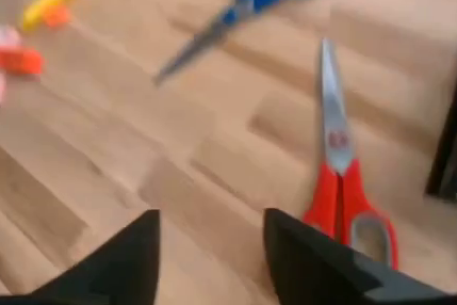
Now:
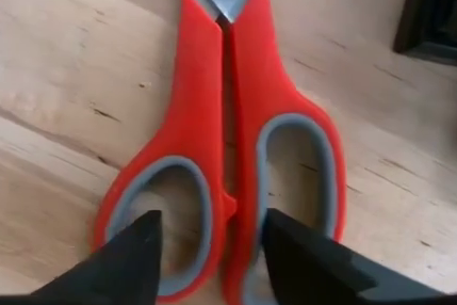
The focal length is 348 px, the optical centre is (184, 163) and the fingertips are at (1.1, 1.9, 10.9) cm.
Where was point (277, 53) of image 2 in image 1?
[362, 188]
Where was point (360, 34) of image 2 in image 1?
[408, 186]
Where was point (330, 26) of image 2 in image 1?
[392, 181]
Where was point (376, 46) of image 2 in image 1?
[415, 191]
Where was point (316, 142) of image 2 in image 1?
[382, 231]
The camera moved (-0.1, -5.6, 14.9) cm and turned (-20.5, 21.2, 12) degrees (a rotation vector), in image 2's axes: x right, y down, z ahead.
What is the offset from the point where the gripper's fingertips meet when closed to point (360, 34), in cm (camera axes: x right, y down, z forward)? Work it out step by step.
Same point in image 1: (408, 186)
Lens distortion: small
Corrected for the turn = (408, 186) rotated by (20.5, -21.2, -12) degrees = (250, 33)
Parallax in x = 250 - 360 = -110 px
Pixels from centre = 250 - 184 = 66 px
Depth = (focal length * move right - pixels from centre * move ahead) / parallax = (348 * (-0.1) - 66 * 14.9) / (-110) = (-34.8 - 983.4) / (-110) = -1018.2 / (-110) = 9.3 cm
Right of the camera = (x - centre x) * depth / focal length = (360 - 184) * 9.3 / 348 = 4.7 cm
Down from the camera = (y - centre y) * depth / focal length = (34 - 163) * 9.3 / 348 = -3.4 cm
Offset = (right, down, depth) - fingertips = (4.7, -3.4, 9.3) - (1.1, 1.9, 10.9) = (3.6, -5.3, -1.6) cm
Between the fingers? no
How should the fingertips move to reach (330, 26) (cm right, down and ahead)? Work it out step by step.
Same point in image 1: (392, 181)
Lens distortion: small
Corrected for the turn = (392, 181) rotated by (20.5, -21.2, -12) degrees = (237, 30)
Parallax in x = 237 - 330 = -93 px
Pixels from centre = 237 - 184 = 53 px
Depth = (focal length * move right - pixels from centre * move ahead) / parallax = (348 * (-0.1) - 53 * 14.9) / (-93) = (-34.8 - 789.7) / (-93) = -824.5 / (-93) = 8.9 cm
Right of the camera = (x - centre x) * depth / focal length = (330 - 184) * 8.9 / 348 = 3.7 cm
Down from the camera = (y - centre y) * depth / focal length = (26 - 163) * 8.9 / 348 = -3.5 cm
Offset = (right, down, depth) - fingertips = (3.7, -3.5, 8.9) - (1.1, 1.9, 10.9) = (2.6, -5.4, -2.0) cm
Between the fingers? no
